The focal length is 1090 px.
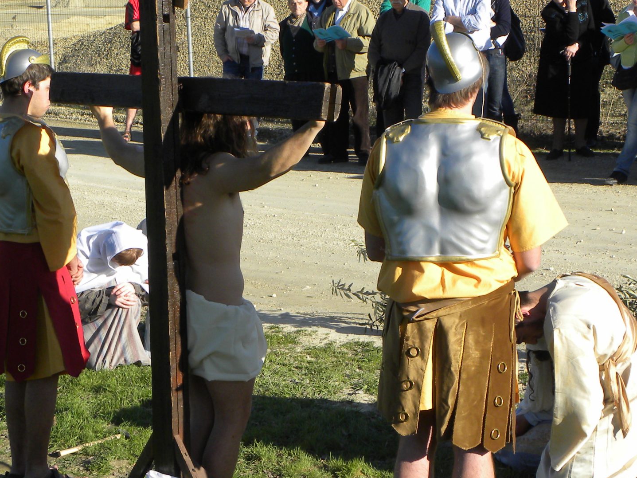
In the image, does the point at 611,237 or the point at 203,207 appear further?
the point at 611,237

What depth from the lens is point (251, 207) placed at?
10.5 meters

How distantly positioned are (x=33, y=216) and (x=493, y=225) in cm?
196

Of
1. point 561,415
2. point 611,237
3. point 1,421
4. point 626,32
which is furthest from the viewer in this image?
point 626,32

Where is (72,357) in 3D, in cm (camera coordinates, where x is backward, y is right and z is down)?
(-446, -101, 48)

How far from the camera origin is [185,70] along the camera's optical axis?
783 inches

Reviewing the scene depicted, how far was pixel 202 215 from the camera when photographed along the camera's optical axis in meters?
3.90

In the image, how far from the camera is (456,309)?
3.40m

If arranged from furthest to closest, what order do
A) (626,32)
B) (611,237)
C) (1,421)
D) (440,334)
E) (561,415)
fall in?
1. (626,32)
2. (611,237)
3. (1,421)
4. (561,415)
5. (440,334)

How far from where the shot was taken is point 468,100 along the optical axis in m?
3.41

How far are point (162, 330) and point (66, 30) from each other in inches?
1053

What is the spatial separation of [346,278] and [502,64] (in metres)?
4.95

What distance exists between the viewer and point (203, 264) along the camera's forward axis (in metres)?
3.95

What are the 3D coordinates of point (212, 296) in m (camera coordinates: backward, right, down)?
(-3.97, -0.39, 0.21)

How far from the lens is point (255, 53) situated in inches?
501

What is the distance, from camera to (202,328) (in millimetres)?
3964

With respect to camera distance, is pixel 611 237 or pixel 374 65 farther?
pixel 374 65

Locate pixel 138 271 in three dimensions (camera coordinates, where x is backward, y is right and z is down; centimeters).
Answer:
(-663, -109, 20)

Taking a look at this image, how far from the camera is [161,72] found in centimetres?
380

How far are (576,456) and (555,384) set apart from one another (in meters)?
0.32

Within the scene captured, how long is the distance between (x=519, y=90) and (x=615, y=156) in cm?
421

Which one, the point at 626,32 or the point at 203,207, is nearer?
the point at 203,207

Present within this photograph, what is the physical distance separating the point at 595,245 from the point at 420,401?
211 inches
